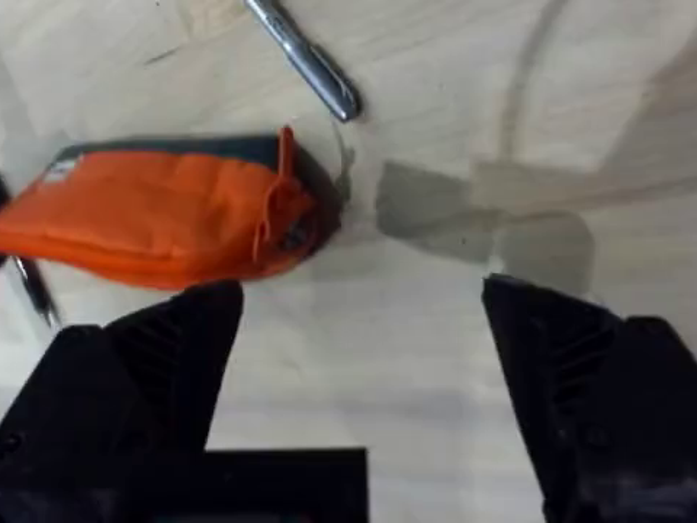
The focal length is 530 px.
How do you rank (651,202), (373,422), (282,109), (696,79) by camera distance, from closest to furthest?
(696,79)
(651,202)
(282,109)
(373,422)

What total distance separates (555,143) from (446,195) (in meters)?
0.057

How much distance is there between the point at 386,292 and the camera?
304mm

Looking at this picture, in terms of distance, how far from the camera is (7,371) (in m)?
0.586

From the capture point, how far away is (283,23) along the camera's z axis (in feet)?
0.883

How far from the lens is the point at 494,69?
9.19 inches

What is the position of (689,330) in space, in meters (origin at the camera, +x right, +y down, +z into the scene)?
(0.150, 0.031, 0.232)

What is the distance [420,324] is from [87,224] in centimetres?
18.4

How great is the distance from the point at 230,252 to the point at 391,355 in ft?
0.396

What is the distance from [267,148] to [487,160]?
119mm

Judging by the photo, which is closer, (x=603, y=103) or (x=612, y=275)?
(x=603, y=103)

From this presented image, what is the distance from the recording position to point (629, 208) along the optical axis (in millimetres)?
227

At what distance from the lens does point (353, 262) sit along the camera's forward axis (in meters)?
0.308

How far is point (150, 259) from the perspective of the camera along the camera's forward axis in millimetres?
257

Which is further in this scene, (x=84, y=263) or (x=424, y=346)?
(x=424, y=346)

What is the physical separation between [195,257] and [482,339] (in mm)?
154

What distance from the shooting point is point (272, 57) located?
28.7 cm

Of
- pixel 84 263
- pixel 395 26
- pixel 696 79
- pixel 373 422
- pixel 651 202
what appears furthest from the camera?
pixel 373 422

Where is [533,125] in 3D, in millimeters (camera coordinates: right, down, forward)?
(82, -61, 234)

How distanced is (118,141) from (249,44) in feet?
0.440

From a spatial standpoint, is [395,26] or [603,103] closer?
[603,103]

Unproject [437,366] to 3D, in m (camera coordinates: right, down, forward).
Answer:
(0.051, 0.061, 0.305)

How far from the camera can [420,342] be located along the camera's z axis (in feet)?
0.999
